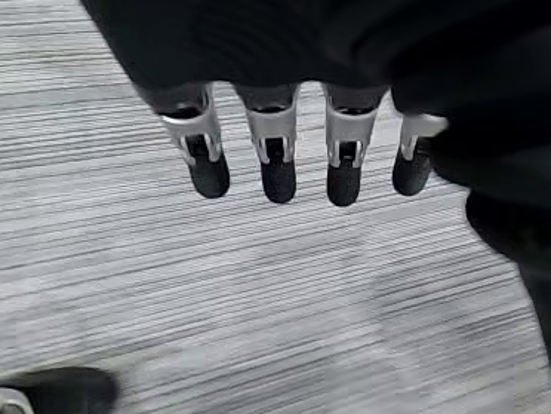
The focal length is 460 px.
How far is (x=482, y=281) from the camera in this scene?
2.186ft

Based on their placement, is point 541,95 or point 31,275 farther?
point 31,275

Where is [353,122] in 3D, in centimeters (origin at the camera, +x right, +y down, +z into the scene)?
(2.2, -2.3, 12.9)

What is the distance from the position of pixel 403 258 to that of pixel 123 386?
1.323 ft

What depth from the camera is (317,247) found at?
63.4cm

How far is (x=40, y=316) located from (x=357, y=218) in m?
0.413

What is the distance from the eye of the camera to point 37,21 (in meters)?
0.642

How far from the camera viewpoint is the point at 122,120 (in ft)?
2.070

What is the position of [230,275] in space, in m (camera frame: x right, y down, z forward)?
(-0.058, 0.090, 0.604)

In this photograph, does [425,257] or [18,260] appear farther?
[425,257]

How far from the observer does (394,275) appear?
64.4cm

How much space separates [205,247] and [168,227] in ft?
0.168

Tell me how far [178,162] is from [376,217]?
0.930 feet

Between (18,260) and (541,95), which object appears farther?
(18,260)

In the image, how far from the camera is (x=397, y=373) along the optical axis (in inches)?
24.02

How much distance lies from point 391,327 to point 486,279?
176 mm

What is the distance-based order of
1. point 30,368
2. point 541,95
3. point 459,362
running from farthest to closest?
point 459,362 > point 30,368 > point 541,95

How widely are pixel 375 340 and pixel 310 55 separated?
1.928ft

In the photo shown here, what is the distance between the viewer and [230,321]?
59.0 cm

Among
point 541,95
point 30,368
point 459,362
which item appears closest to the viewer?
point 541,95

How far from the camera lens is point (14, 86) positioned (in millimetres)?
616

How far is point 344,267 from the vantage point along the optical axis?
63.4 centimetres

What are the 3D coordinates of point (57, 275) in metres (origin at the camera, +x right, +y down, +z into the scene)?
(-0.253, 0.082, 0.570)
